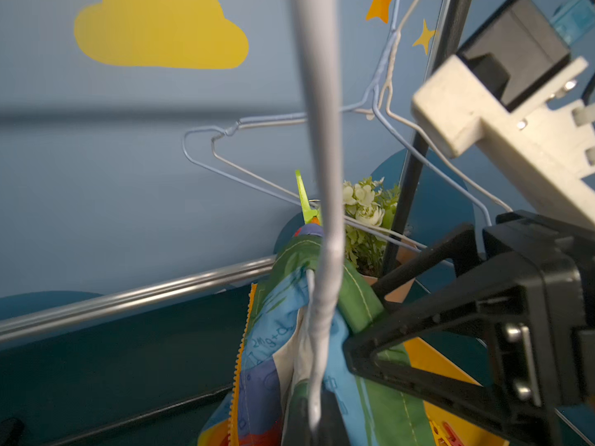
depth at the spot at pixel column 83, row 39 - 42cm
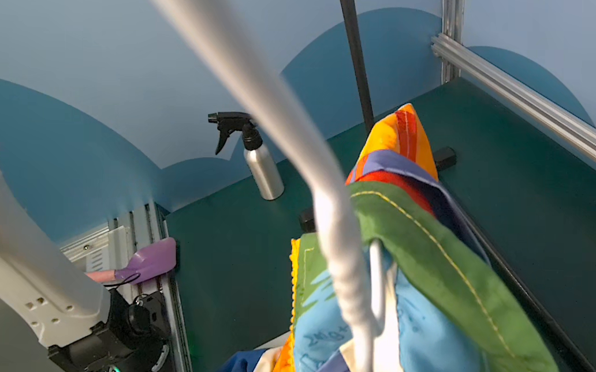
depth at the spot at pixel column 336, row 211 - 7cm
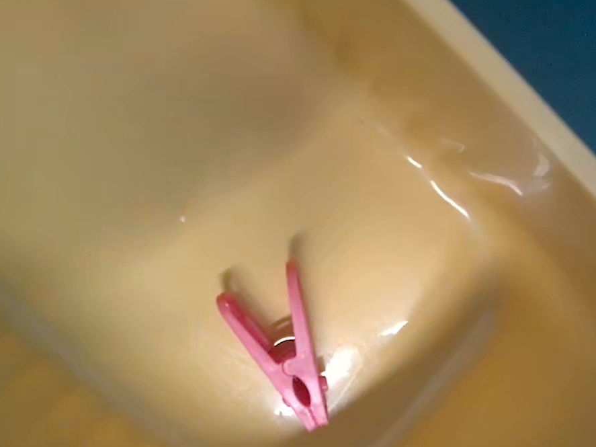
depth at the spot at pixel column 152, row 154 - 16cm
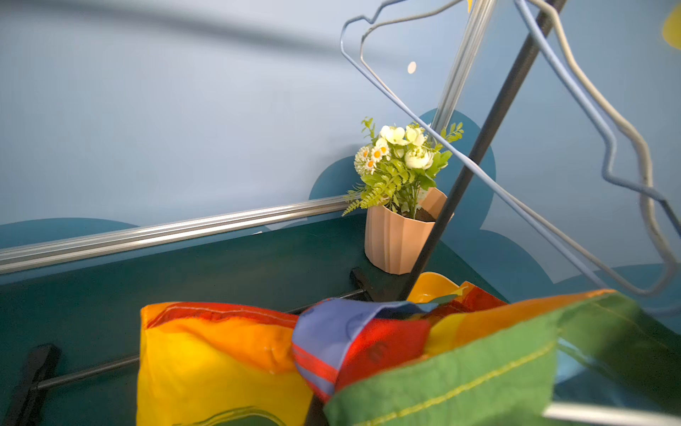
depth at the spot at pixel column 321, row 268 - 58cm
